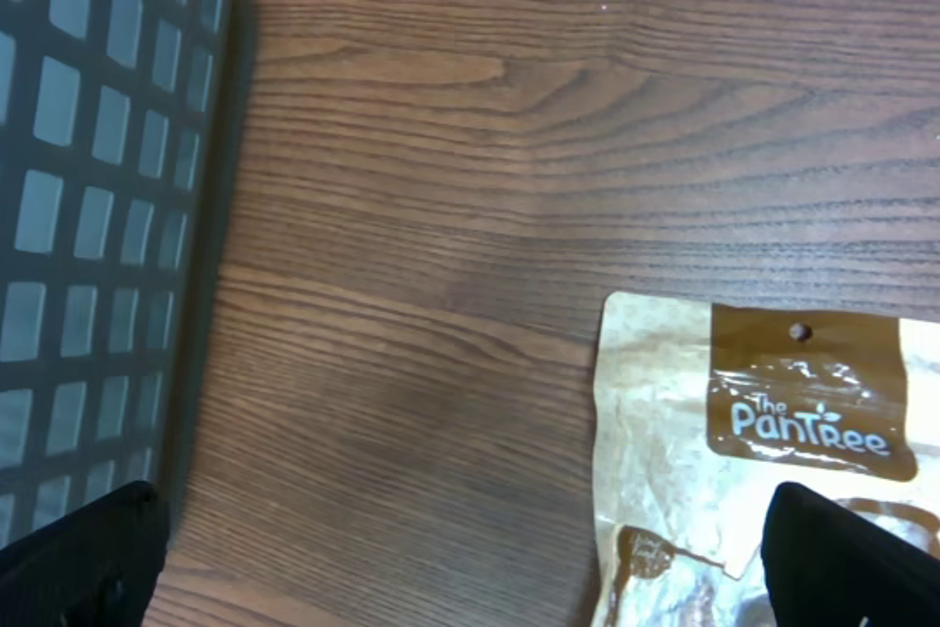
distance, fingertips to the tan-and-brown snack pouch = 19.1 centimeters
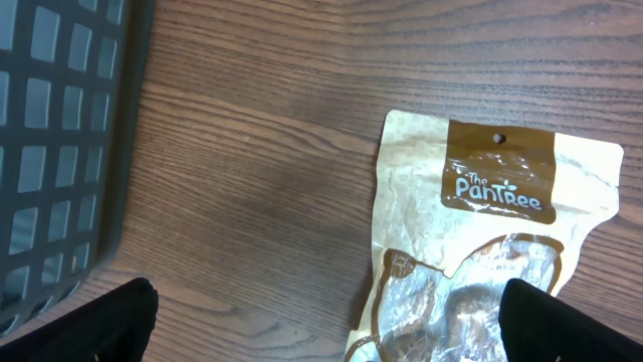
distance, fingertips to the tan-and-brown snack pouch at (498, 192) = 16.3 centimeters
